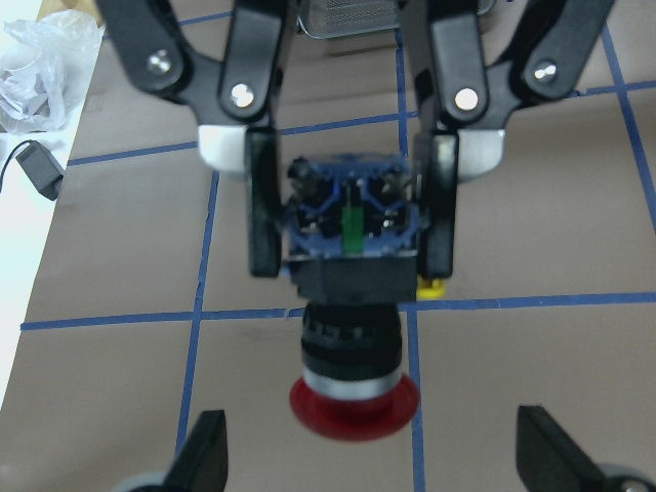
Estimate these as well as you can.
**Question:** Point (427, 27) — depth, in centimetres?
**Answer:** I'd say 13.5 centimetres.

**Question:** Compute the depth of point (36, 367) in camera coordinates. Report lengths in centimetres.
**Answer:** The depth is 55.5 centimetres.

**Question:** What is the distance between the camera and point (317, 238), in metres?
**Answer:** It's about 0.178 metres away.

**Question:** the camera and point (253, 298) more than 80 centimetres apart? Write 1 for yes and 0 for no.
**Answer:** 0

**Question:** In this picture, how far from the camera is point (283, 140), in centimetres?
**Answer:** That's 60.2 centimetres.

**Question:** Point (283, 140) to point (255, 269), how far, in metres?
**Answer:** They're about 0.460 metres apart.

